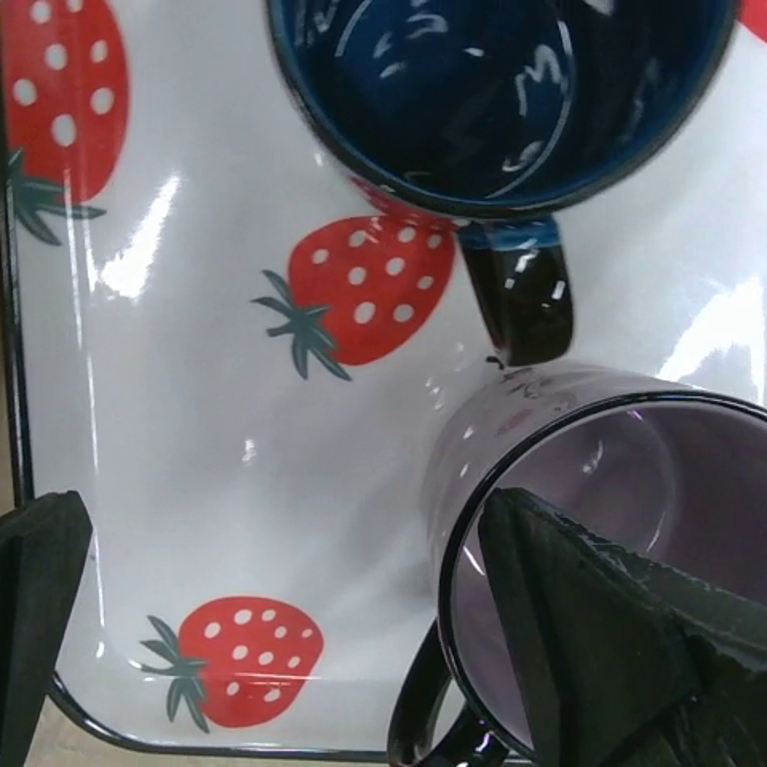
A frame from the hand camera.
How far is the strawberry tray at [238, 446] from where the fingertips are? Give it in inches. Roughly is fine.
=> Around 3 inches.
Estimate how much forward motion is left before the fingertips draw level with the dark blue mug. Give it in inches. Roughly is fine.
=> Around 5 inches.
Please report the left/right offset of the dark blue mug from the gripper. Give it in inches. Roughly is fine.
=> Right by 2 inches.
